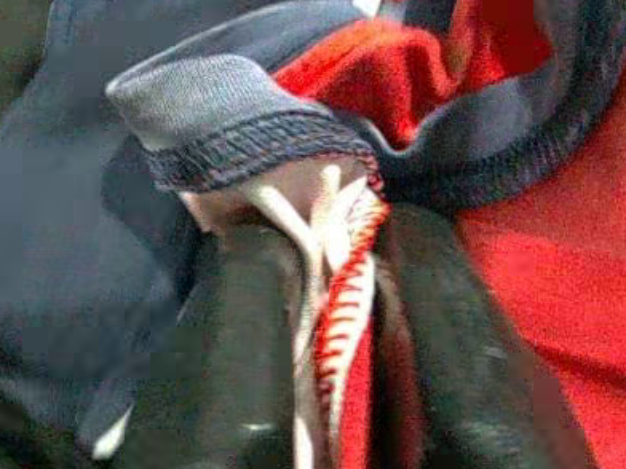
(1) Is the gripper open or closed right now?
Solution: Partly open, around the fabric
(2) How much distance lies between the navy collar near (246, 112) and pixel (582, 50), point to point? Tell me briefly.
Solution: I'd say 3.9 cm.
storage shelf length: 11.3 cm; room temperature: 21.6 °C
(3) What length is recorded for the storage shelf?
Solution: The storage shelf's recorded length is 11.3 cm.
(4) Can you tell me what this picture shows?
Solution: It is a close-up of dark gripper fingers around a seam of red and navy fabric, with pale strips hanging between them.
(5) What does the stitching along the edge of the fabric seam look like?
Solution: It is a row of red, slanted, ladder-like stitches over a pale strip.
